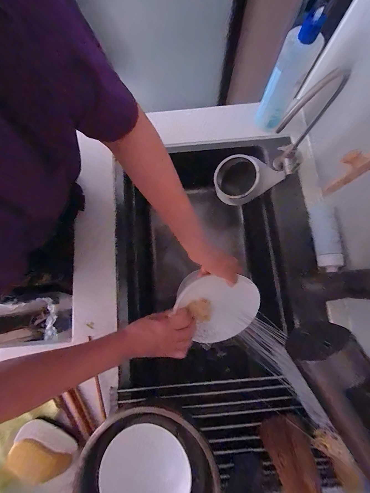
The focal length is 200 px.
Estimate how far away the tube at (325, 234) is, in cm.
44.7
